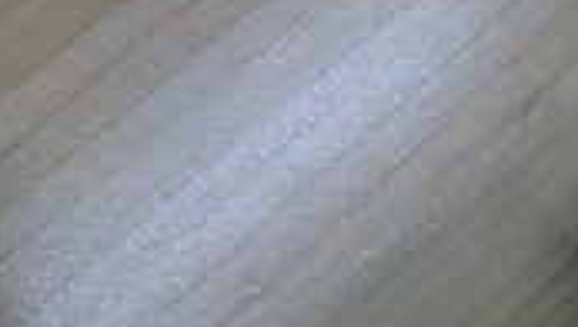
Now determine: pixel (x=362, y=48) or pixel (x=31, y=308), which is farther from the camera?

Pixel (x=362, y=48)

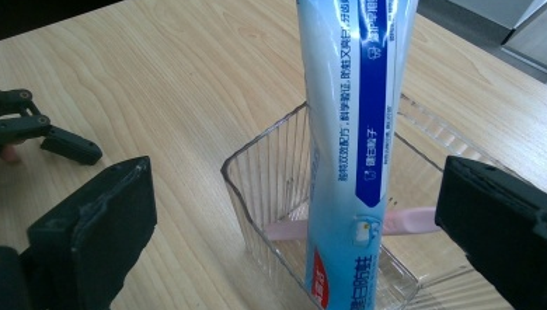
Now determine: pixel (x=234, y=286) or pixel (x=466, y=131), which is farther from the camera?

Pixel (x=466, y=131)

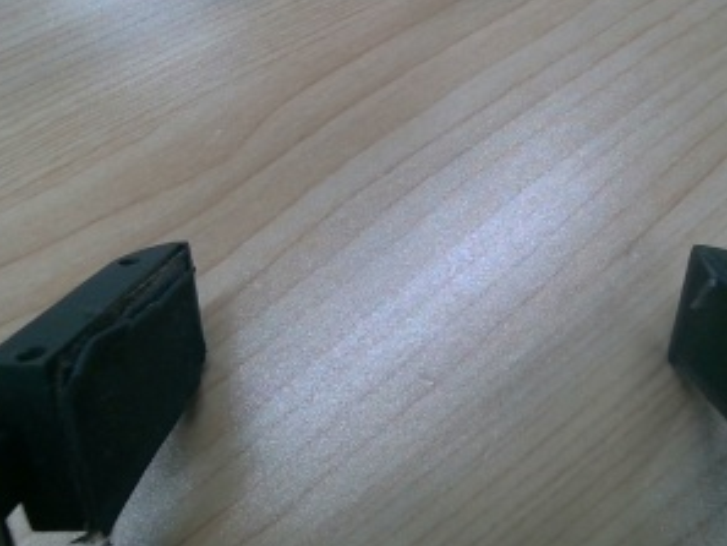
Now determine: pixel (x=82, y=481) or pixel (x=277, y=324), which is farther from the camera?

Pixel (x=277, y=324)

